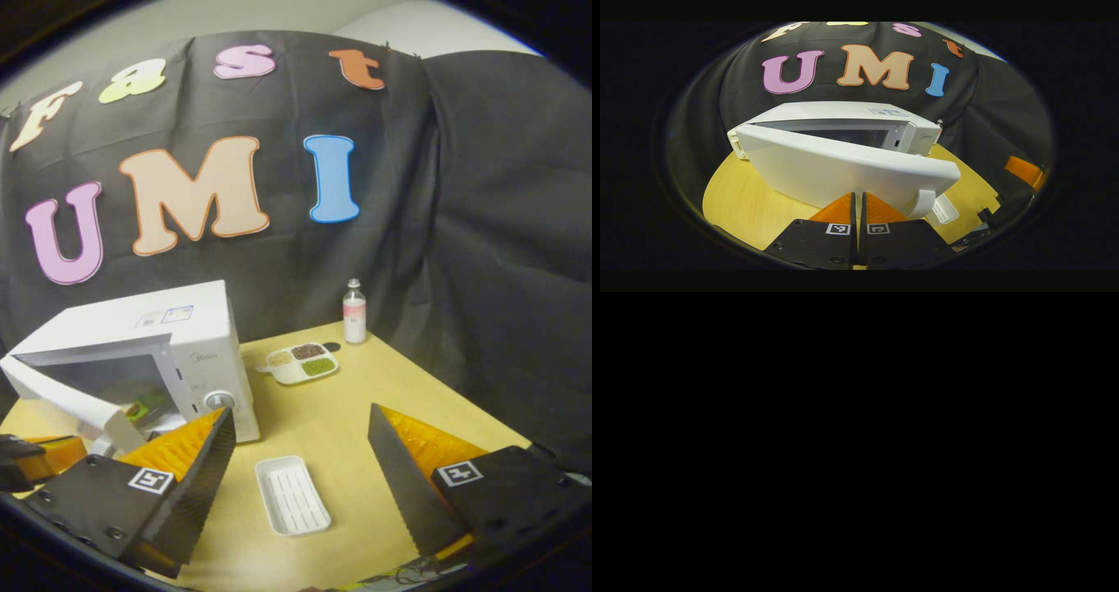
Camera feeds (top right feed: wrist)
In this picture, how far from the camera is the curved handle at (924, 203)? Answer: 12.1 cm
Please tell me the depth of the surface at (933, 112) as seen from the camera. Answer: 63.2 cm
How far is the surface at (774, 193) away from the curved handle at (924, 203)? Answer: 36.2 cm
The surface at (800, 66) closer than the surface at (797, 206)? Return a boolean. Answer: false
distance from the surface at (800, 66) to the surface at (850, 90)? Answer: 26.2 cm
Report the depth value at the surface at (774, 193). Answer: 28.7 cm
